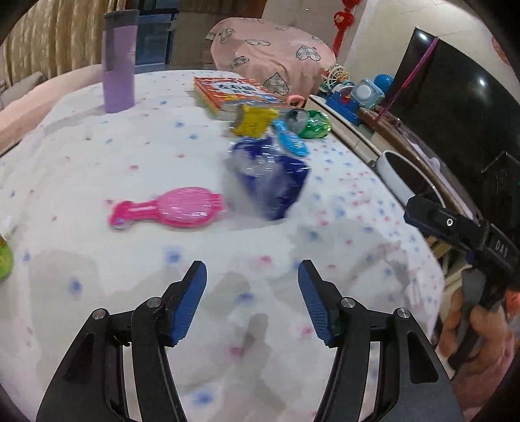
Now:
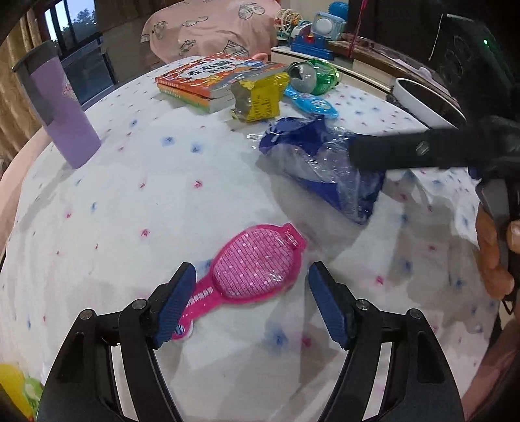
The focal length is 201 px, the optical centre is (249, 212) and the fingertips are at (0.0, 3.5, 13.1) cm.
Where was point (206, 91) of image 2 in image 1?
[221, 103]
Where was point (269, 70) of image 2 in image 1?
[273, 106]
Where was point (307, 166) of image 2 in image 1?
[245, 166]
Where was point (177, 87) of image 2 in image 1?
[205, 92]
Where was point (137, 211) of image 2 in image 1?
[135, 155]
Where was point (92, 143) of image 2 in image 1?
[128, 101]
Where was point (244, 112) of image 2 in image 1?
[235, 126]
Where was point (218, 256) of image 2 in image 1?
[166, 192]
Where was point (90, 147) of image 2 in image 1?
[125, 103]
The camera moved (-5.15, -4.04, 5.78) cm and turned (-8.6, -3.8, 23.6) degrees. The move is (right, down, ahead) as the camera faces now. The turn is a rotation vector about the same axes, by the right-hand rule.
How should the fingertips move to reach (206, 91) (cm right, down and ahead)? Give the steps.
In image 1: (221, 103)
Lens distortion: too large to triangulate
Depth by eye ≈ 20.3 cm
Right of the camera ≈ -5.2 cm
Down from the camera ≈ -14.3 cm
From the fingertips = (right, down, depth) − fingertips = (-5.2, -14.3, 20.3) − (0.0, 3.5, 13.1) = (-5.2, -17.8, 7.2) cm
Is that point where the fingertips would close? no
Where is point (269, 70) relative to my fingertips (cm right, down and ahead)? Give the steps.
In image 1: (273, 106)
Lens distortion: too large to triangulate
Depth by eye ≈ 23.8 cm
Right of the camera ≈ 2.9 cm
Down from the camera ≈ -20.6 cm
From the fingertips = (right, down, depth) − fingertips = (2.9, -20.6, 23.8) − (0.0, 3.5, 13.1) = (2.9, -24.1, 10.7) cm
Is that point where the fingertips would close? no
